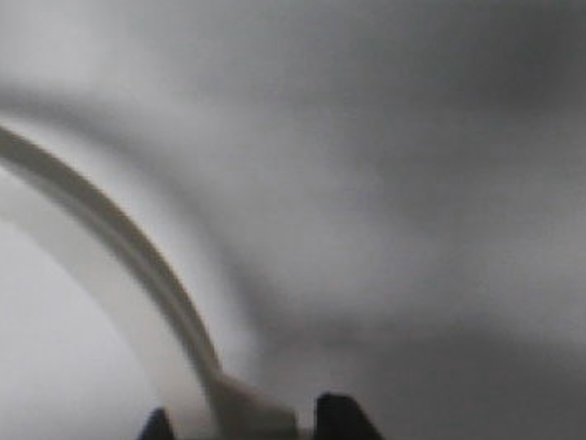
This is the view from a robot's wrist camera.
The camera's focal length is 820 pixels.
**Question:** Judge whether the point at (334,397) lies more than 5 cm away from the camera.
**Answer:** yes

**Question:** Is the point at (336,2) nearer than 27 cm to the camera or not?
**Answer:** yes

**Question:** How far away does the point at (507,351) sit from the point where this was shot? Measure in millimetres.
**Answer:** about 145 mm

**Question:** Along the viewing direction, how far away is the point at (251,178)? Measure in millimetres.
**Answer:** about 141 mm

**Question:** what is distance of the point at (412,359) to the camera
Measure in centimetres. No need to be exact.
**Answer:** about 15 cm

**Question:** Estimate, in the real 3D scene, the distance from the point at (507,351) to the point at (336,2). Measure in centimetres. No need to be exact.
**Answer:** about 7 cm

